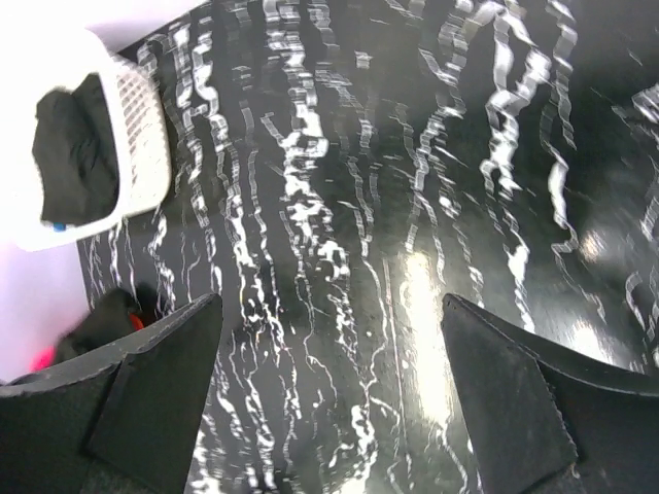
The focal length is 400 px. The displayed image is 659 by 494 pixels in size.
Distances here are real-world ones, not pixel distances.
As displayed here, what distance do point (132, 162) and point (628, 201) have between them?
1.684 feet

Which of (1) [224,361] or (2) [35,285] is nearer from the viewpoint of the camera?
(1) [224,361]

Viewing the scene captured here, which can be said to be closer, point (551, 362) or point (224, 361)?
point (551, 362)

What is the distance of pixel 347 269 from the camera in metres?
0.441

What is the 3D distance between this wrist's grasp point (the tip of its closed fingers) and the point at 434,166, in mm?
267

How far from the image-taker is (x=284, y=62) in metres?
0.444

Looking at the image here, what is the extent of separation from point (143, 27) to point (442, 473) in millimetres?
657

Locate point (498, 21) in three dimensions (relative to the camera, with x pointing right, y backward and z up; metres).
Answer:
(0.138, -0.333, 0.193)

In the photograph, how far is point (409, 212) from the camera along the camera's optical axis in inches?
15.61

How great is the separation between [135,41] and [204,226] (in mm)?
281

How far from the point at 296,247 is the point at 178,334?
364 mm

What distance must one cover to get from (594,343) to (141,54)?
2.107ft

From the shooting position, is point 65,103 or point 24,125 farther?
point 24,125

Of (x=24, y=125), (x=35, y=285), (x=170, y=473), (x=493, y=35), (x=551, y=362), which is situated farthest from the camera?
(x=35, y=285)

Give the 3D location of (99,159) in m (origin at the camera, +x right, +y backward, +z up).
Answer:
(-0.330, -0.563, 0.130)

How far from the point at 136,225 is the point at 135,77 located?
218 millimetres

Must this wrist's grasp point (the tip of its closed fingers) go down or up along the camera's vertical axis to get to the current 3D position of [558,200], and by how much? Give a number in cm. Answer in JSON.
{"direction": "up", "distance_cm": 6.2}

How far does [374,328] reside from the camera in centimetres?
43.5

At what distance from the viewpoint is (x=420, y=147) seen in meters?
0.381

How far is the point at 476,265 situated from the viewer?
0.371 m

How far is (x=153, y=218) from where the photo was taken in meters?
0.596

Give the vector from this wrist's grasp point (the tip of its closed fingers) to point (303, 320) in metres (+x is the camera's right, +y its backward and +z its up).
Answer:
(-0.034, -0.333, -0.063)

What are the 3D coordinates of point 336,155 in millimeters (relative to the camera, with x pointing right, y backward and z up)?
(3, -428, 101)

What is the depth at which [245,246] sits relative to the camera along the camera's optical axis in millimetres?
511

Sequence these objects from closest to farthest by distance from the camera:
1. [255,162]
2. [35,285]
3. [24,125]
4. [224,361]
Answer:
1. [255,162]
2. [224,361]
3. [24,125]
4. [35,285]

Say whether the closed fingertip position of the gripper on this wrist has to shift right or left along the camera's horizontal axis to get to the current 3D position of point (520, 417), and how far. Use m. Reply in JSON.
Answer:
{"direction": "right", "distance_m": 0.042}

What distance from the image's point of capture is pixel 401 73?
0.381m
